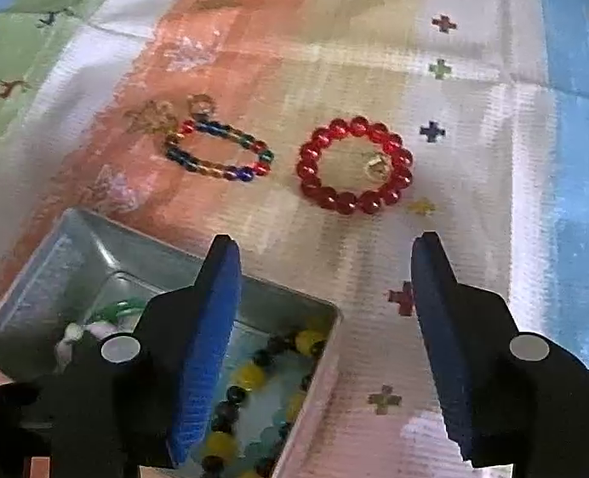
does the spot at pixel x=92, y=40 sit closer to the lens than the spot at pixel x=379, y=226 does No.
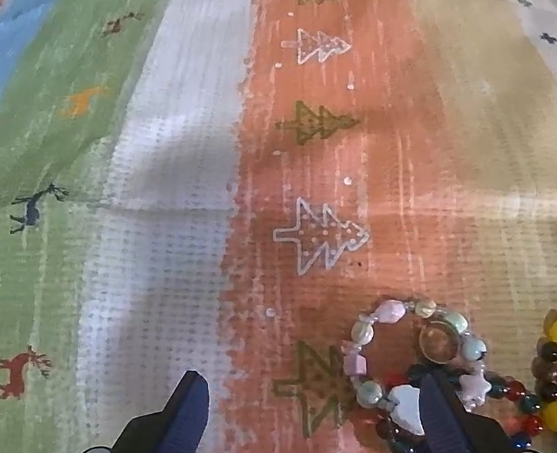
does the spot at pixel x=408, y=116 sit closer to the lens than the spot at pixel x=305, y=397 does No.
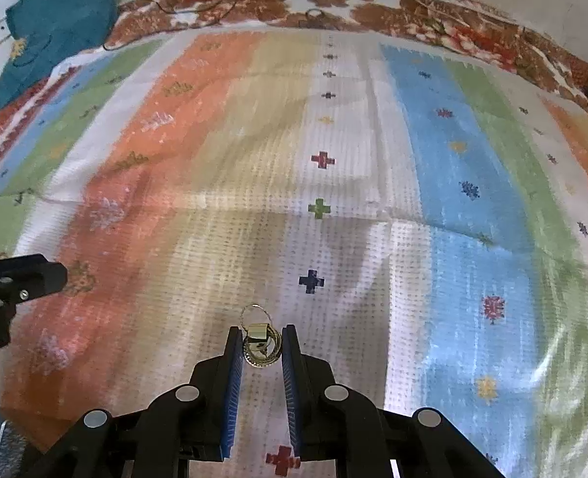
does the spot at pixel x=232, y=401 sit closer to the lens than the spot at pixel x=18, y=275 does Yes.
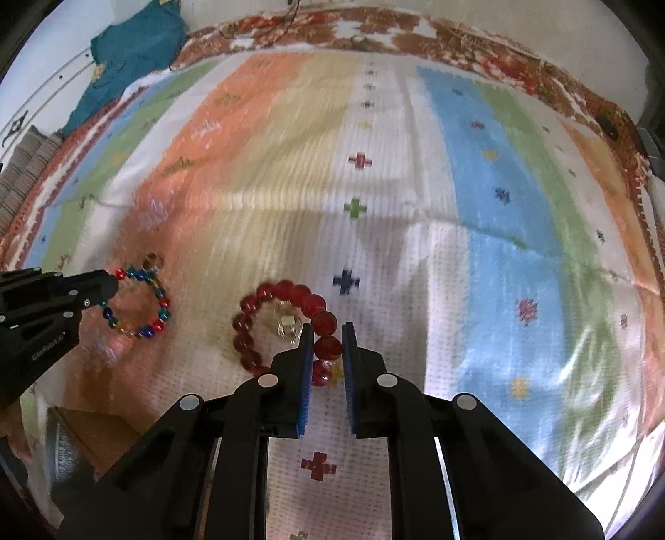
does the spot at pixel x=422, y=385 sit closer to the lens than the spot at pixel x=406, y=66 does Yes.
